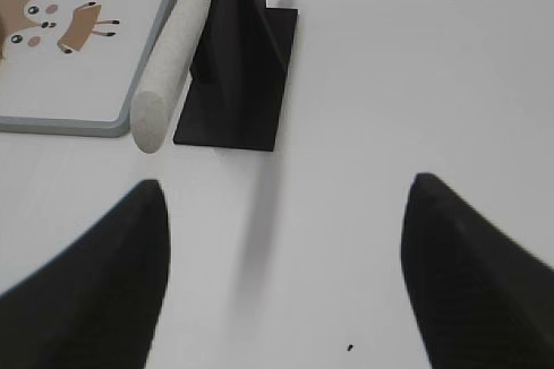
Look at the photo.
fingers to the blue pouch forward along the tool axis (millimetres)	Can't see any blue pouch.
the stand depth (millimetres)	413
